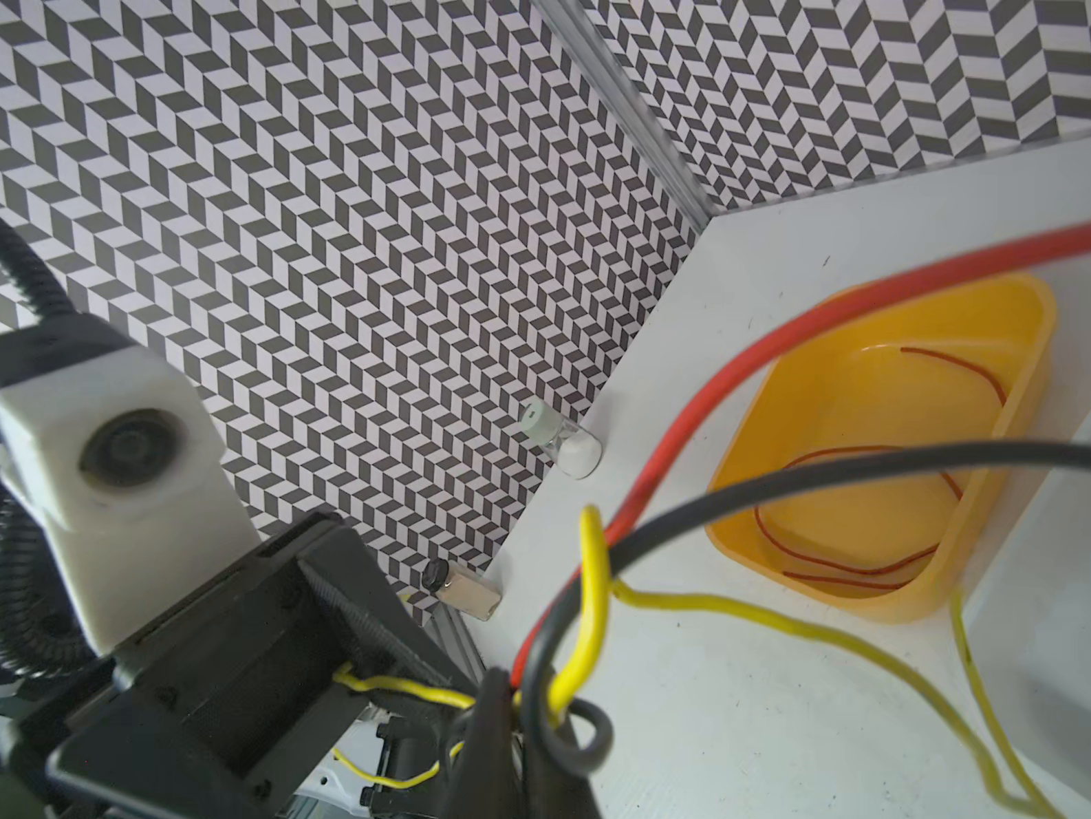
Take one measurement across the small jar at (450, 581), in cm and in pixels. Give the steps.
Real size ~ 12.0 cm
Edge pixels: (425, 567), (496, 607)
Size in pixels = sqrt((496 - 425)**2 + (607 - 567)**2) = 81 px
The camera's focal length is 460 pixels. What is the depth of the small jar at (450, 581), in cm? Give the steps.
Distance = focal length * real size / size in pixels = 460 * 12.0 / 81 = 68.1 cm
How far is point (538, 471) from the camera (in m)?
0.798
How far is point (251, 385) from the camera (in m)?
0.614
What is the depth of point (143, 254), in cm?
53.8
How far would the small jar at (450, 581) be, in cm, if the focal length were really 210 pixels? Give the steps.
Distance = focal length * real size / size in pixels = 210 * 12.0 / 81 = 31.1 cm
